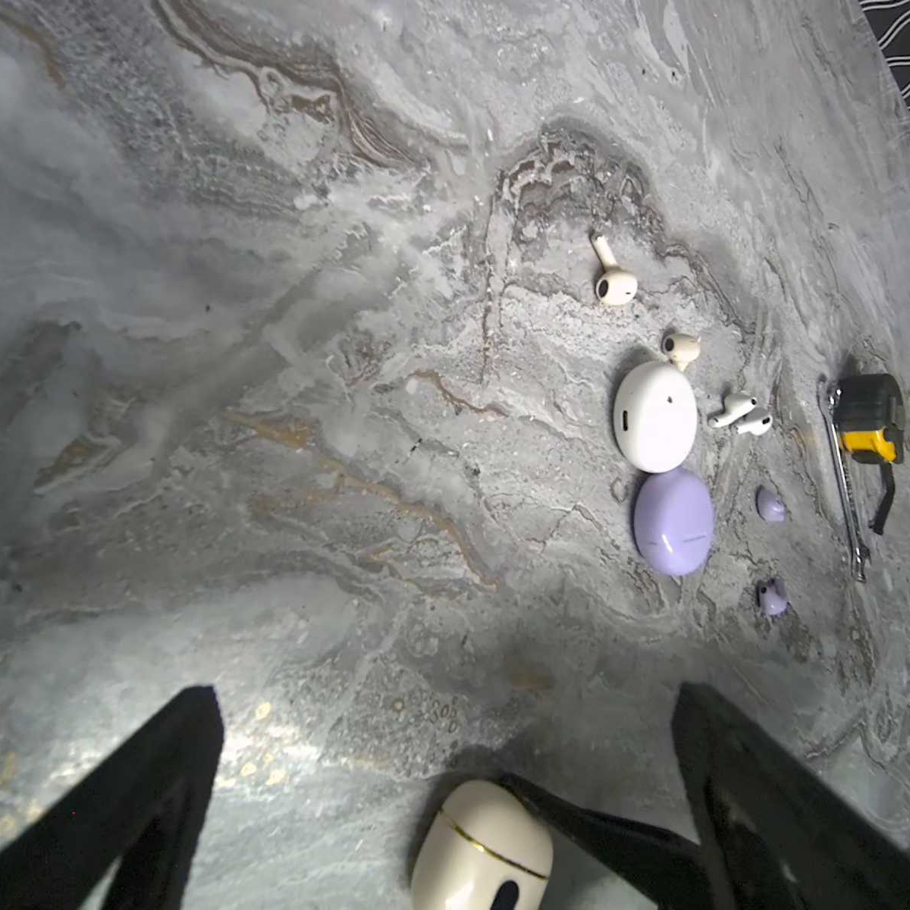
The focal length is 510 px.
Would the cream earbud @ (618, 282) be left of centre in a horizontally flipped copy of this image?
Answer:
yes
Suppose the photo fades out column by column, beginning on the right. Is the lilac earbud @ (775, 604) gone before the middle of the picture?
Answer:
yes
If this picture were projected onto a screen, which side would the lilac earbud @ (775, 604) be on for the audience in front: left or right?
Answer:
right
